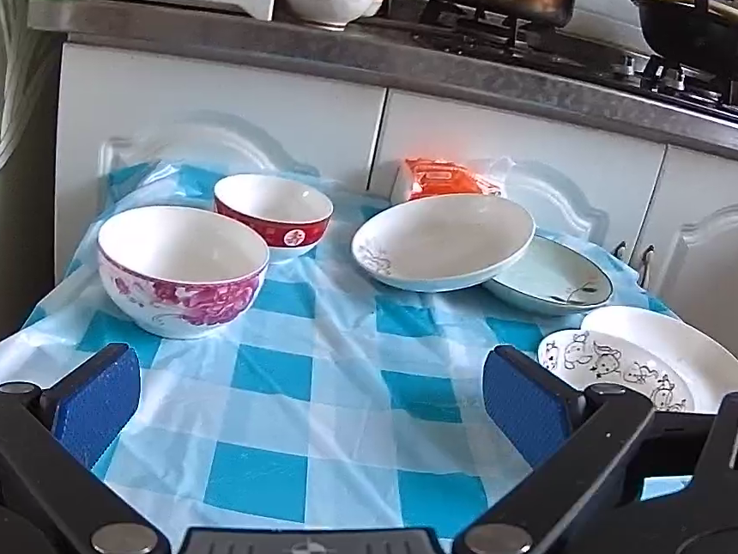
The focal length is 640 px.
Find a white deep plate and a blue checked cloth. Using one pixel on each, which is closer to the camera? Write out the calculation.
White deep plate: pixel (443, 243), depth ≈ 65.0 cm
Blue checked cloth: pixel (342, 387), depth ≈ 43.2 cm
Comparison: 43.2 < 65.0
Closer: blue checked cloth
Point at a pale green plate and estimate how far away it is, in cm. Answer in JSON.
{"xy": [557, 273], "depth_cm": 67.7}
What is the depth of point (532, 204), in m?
0.808
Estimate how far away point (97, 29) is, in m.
0.729
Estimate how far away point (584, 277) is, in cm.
66.3
